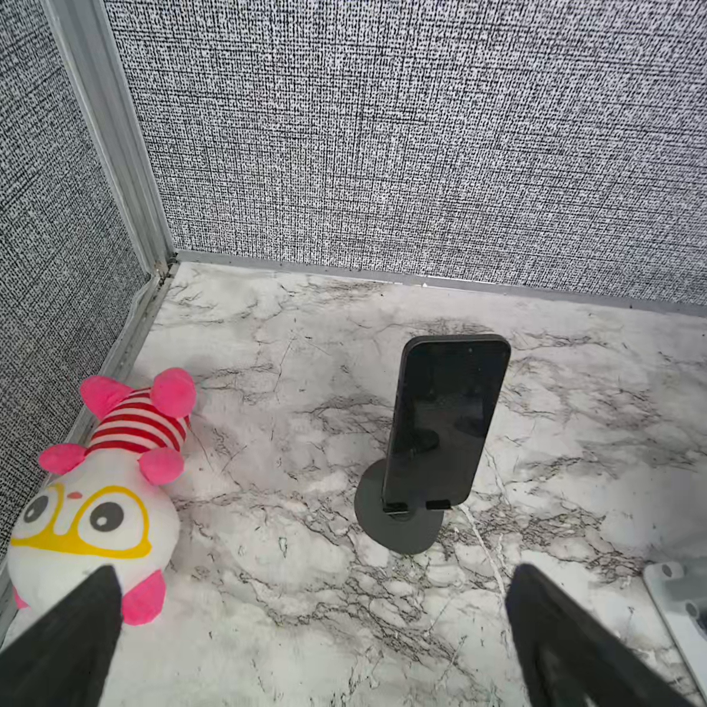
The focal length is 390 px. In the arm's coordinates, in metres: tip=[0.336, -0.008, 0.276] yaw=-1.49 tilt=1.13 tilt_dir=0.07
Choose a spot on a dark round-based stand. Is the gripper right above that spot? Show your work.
Dark round-based stand: at (406, 534)
Going straight down, the gripper lands at: (297, 665)
Offset right in the image ≈ 0.100 m
Offset up in the image ≈ 0.090 m
Image right, in the arm's axes = (cos(yaw), sin(yaw)) = (cos(-1.49), sin(-1.49)) = (0.081, -0.997)
Image up, in the arm's axes = (-sin(yaw), cos(yaw)) = (0.997, 0.081)
Move = offset right * image right + offset up * image up = 0.100 * (0.081, -0.997) + 0.090 * (0.997, 0.081) = (0.098, -0.092) m
New position = tip + move = (0.336, -0.008) + (0.098, -0.092) = (0.434, -0.100) m
Length of the move = sqrt(0.098^2 + (-0.092)^2) = 0.134 m
Lined up (within 0.02 m)? 0.134 >= 0.02, so no
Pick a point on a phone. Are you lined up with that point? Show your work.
Phone: at (453, 369)
Going straight down, the gripper lands at: (297, 665)
Offset right in the image ≈ 0.100 m
Offset up in the image ≈ 0.138 m
Image right, in the arm's axes = (cos(yaw), sin(yaw)) = (cos(-1.49), sin(-1.49)) = (0.081, -0.997)
Image up, in the arm's axes = (-sin(yaw), cos(yaw)) = (0.997, 0.081)
Move = offset right * image right + offset up * image up = 0.100 * (0.081, -0.997) + 0.138 * (0.997, 0.081) = (0.146, -0.089) m
New position = tip + move = (0.336, -0.008) + (0.146, -0.089) = (0.482, -0.097) m
Length of the move = sqrt(0.146^2 + (-0.089)^2) = 0.171 m
Lined up (within 0.02 m)? 0.171 >= 0.02, so no
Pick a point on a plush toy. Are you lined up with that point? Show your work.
Plush toy: at (99, 519)
Going straight down, the gripper lands at: (297, 665)
Offset right in the image ≈ -0.145 m
Offset up in the image ≈ 0.078 m
Image right, in the arm's axes = (cos(yaw), sin(yaw)) = (cos(-1.49), sin(-1.49)) = (0.081, -0.997)
Image up, in the arm's axes = (-sin(yaw), cos(yaw)) = (0.997, 0.081)
Move = offset right * image right + offset up * image up = -0.145 * (0.081, -0.997) + 0.078 * (0.997, 0.081) = (0.066, 0.151) m
New position = tip + move = (0.336, -0.008) + (0.066, 0.151) = (0.402, 0.143) m
Length of the move = sqrt(0.066^2 + 0.151^2) = 0.165 m
Lined up (within 0.02 m)? 0.165 >= 0.02, so no
